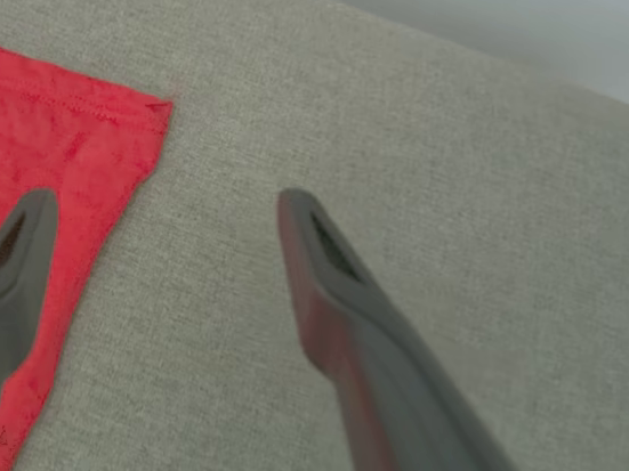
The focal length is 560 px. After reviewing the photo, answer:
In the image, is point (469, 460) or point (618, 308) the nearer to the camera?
point (469, 460)

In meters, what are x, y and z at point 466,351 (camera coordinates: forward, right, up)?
(0.279, 0.064, -0.051)

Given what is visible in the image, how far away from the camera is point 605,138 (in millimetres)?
339

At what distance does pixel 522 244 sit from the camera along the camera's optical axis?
0.983 feet

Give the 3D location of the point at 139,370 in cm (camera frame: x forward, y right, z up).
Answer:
(22.9, -7.2, -5.7)

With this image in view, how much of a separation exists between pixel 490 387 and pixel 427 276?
54 mm

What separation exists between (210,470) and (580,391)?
6.76 inches

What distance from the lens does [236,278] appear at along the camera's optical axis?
0.249 metres

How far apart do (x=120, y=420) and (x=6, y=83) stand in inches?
6.31

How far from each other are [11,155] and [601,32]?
1.540 ft

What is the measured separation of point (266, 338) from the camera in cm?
24.9

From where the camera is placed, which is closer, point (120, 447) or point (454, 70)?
point (120, 447)

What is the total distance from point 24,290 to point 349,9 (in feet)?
0.886

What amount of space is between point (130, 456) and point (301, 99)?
0.591 feet

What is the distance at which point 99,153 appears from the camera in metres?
0.239

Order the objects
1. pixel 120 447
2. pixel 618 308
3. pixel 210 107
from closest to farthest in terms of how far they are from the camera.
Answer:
pixel 120 447, pixel 210 107, pixel 618 308

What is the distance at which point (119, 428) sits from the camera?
0.732ft

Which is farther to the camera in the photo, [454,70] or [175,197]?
[454,70]

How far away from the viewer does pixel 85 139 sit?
0.238m

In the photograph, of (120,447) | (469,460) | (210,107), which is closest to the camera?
(469,460)

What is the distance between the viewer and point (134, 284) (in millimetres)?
233

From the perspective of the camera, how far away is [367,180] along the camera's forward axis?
27.9 cm

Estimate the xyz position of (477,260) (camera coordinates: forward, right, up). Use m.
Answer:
(0.290, 0.073, -0.010)
